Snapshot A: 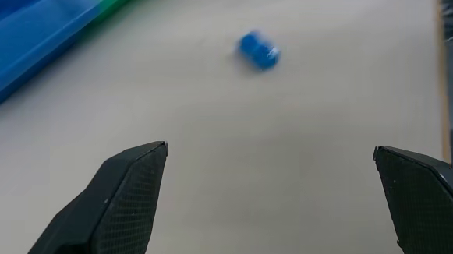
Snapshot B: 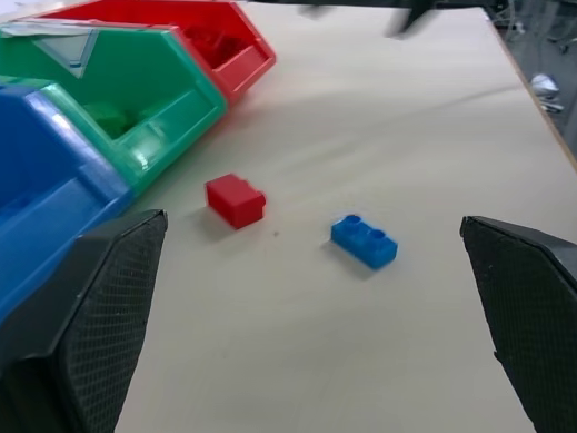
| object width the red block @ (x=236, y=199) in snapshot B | 2.4 centimetres. |
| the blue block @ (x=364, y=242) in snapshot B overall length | 3.3 centimetres. |
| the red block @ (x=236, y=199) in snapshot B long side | 3.6 centimetres. |
